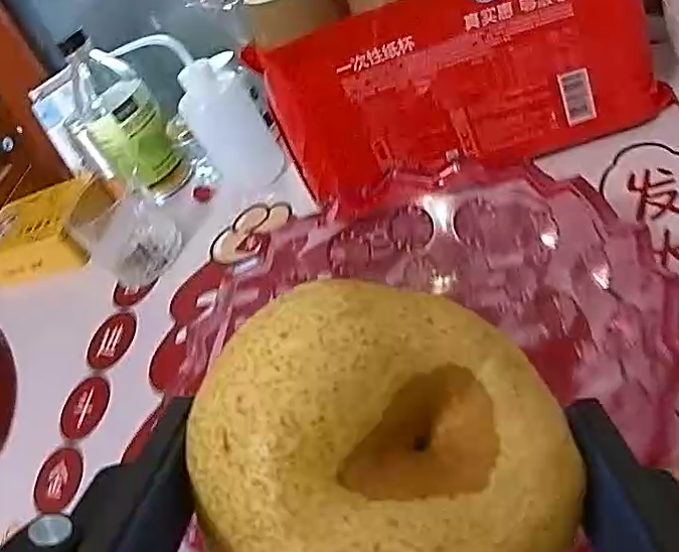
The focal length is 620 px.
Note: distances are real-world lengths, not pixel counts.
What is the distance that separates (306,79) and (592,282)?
8.91 inches

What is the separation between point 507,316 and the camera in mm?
354

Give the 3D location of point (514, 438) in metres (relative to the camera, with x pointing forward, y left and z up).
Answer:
(0.089, -0.026, -0.025)

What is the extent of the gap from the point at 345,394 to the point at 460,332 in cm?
2.2

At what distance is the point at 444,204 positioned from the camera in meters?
0.376

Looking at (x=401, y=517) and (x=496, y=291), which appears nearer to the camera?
(x=401, y=517)

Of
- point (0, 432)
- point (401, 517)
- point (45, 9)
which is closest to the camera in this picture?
point (401, 517)

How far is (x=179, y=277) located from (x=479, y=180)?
288 mm

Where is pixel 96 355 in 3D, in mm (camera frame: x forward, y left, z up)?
(508, 214, -71)

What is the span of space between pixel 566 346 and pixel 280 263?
7.23 inches

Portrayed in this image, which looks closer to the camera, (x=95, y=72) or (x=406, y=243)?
(x=406, y=243)

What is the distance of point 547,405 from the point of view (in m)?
0.097

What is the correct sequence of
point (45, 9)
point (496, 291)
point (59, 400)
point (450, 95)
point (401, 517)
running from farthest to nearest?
1. point (45, 9)
2. point (59, 400)
3. point (450, 95)
4. point (496, 291)
5. point (401, 517)

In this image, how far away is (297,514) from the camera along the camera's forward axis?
0.082 meters

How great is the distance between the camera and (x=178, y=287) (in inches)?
20.48

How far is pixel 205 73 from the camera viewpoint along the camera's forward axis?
1.641 ft

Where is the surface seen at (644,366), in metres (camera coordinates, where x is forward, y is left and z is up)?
(0.249, -0.135, -0.042)

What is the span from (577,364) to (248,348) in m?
0.249

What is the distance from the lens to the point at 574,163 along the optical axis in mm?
423

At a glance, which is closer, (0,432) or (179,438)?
(179,438)

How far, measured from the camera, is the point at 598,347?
0.294m

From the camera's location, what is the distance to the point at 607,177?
40.2 cm

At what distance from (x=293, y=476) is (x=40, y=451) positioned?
46.2cm
